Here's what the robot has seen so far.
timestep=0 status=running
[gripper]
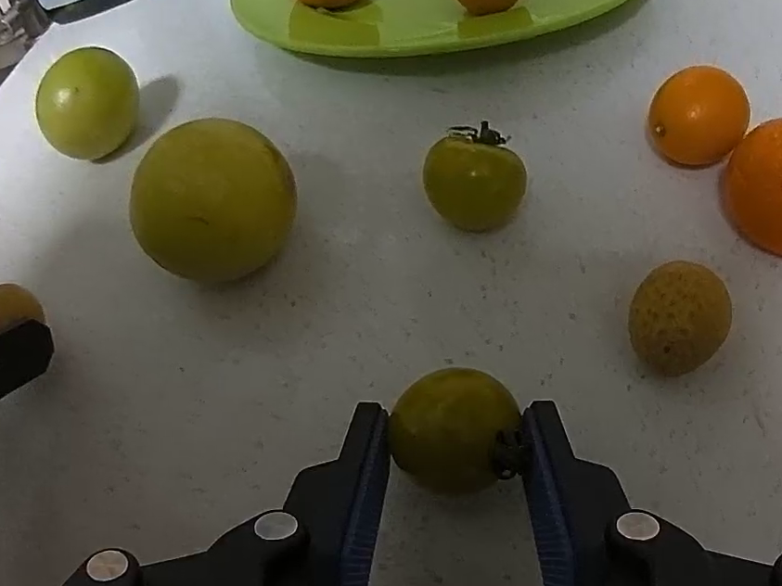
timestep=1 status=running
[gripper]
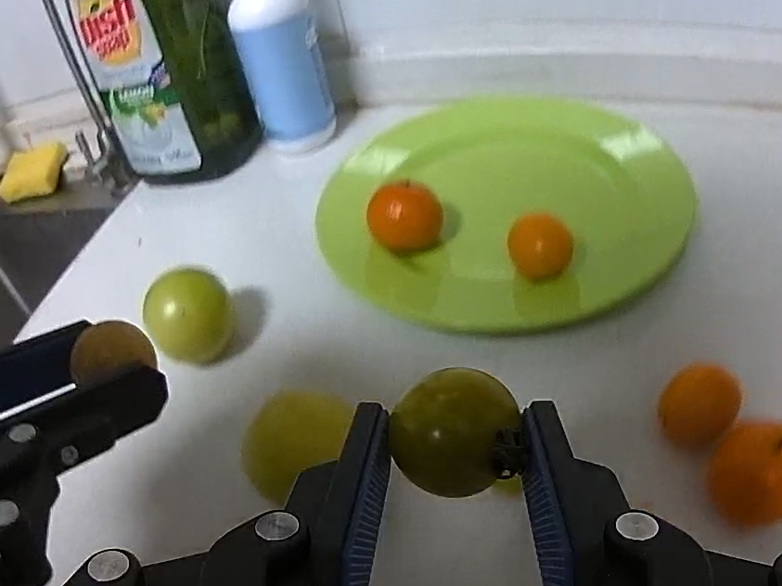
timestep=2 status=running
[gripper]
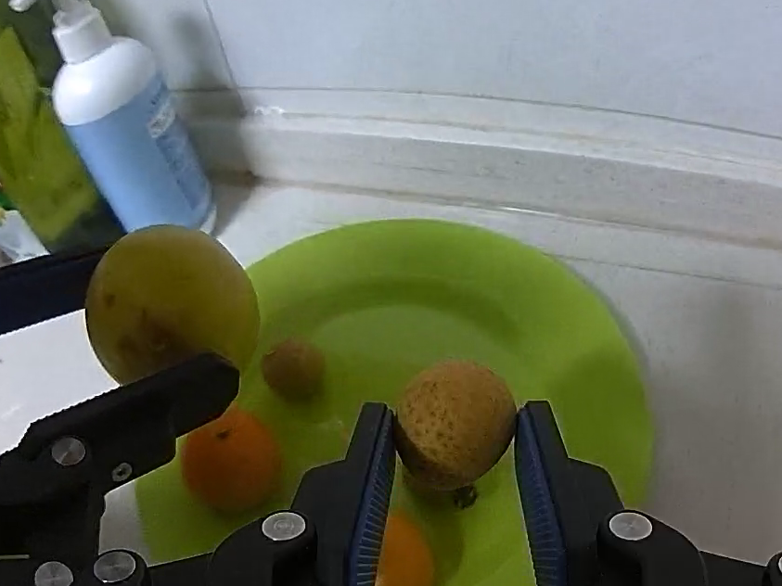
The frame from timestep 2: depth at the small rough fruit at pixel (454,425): 11.1 centimeters.
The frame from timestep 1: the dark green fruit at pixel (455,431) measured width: 2.6 centimeters.
